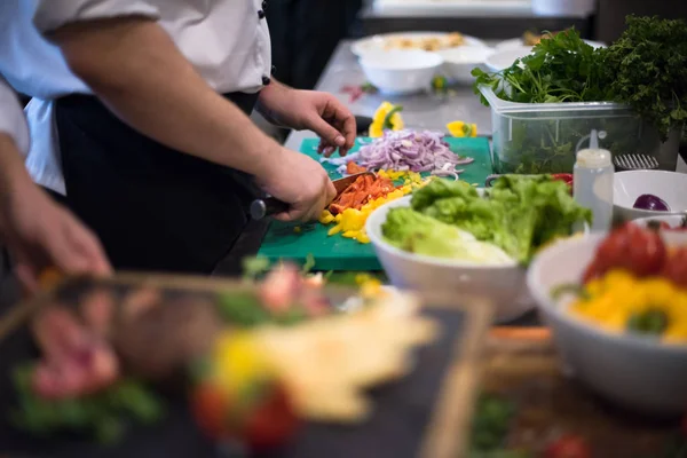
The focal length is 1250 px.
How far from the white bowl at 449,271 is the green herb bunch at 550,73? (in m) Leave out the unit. 0.60
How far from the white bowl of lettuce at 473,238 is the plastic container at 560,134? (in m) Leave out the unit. 0.43
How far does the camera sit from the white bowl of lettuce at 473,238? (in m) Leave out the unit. 1.39
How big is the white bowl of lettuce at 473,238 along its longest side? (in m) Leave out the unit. 0.23
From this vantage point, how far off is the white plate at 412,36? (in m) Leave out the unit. 2.76
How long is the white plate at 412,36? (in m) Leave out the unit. 0.28
